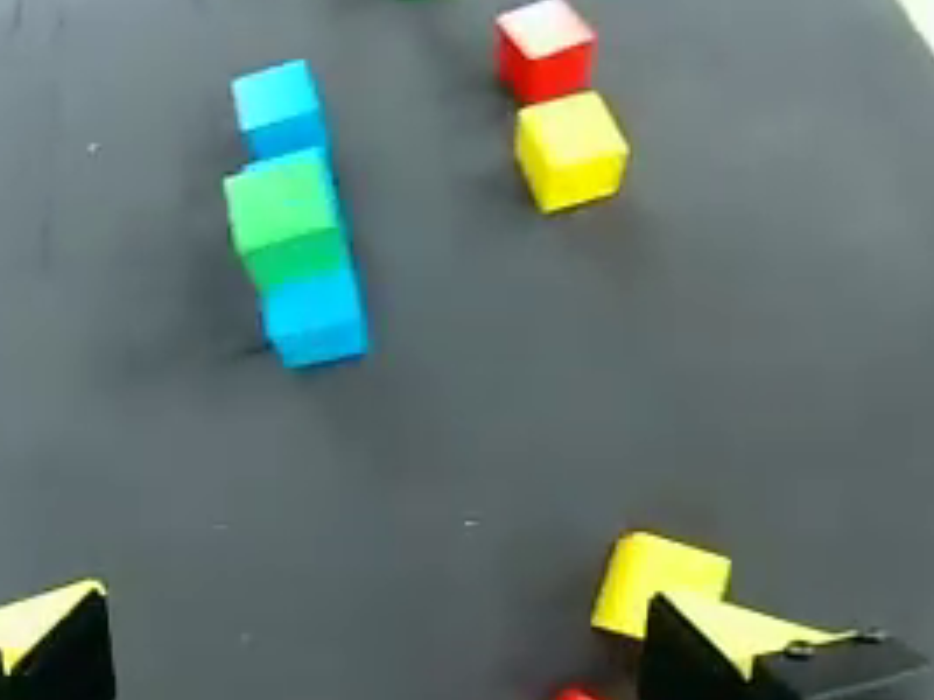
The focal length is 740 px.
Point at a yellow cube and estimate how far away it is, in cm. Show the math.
Location: (568, 138)
Endpoints: (556, 101), (589, 201)
Apparent size = √((589 - 556)² + (201 - 101)²) = 105 px
True size ≈ 4.0 cm
Depth = focal length · true size / apparent size = 740 · 4.0 / 105 = 28.2 cm
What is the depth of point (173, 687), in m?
0.23
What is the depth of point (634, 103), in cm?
29.9
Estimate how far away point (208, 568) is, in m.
0.24
